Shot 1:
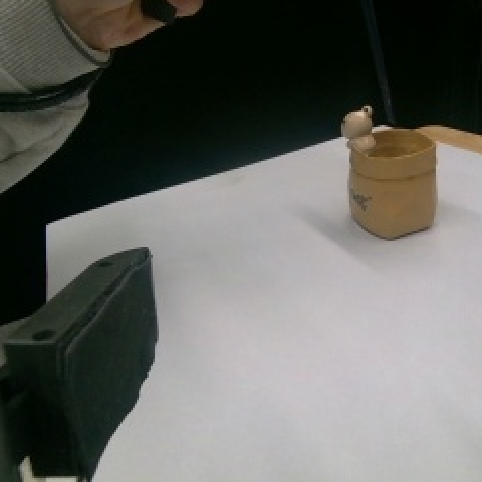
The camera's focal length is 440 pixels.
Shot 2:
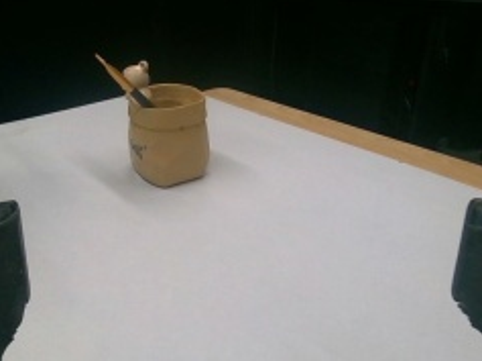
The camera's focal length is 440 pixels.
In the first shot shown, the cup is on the right.
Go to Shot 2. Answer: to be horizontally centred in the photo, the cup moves right.
